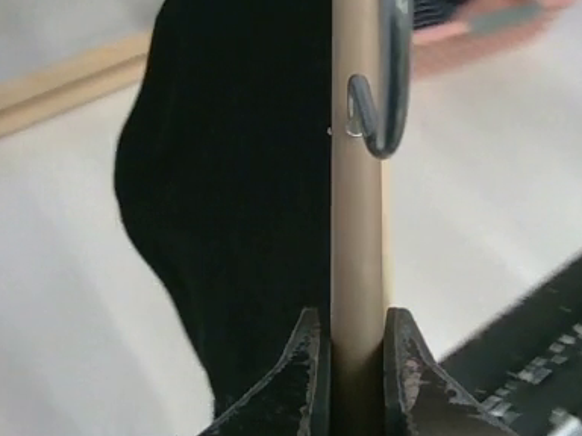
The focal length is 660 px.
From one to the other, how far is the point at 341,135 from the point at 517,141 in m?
0.490

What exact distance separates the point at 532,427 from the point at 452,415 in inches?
17.37

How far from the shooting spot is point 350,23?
0.442 feet

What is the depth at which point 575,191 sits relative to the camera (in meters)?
0.563

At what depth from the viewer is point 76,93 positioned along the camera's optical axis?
1.759 feet

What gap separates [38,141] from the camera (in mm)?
517

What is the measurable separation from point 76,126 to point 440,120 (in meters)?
0.300

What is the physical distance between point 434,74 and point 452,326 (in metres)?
0.235

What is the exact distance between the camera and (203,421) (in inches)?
17.75

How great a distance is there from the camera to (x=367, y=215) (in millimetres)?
124

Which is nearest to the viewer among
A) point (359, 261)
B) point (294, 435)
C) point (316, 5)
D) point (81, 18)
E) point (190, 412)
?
point (294, 435)

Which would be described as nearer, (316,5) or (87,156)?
(316,5)

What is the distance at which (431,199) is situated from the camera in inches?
21.27

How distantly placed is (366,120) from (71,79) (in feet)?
1.481

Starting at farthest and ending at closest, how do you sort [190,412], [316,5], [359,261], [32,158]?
[32,158]
[190,412]
[316,5]
[359,261]

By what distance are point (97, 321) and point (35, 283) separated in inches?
1.98

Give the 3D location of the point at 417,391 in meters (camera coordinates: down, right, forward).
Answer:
(0.025, 0.018, 0.092)

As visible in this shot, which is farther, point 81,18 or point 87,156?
point 81,18

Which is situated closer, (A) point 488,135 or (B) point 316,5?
(B) point 316,5

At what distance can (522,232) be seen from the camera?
1.771 feet

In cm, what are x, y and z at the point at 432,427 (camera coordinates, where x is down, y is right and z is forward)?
(2.6, 1.7, 7.8)

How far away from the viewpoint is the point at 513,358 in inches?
19.51

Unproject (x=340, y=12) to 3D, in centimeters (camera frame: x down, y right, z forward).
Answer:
(-4.3, 1.1, 13.8)
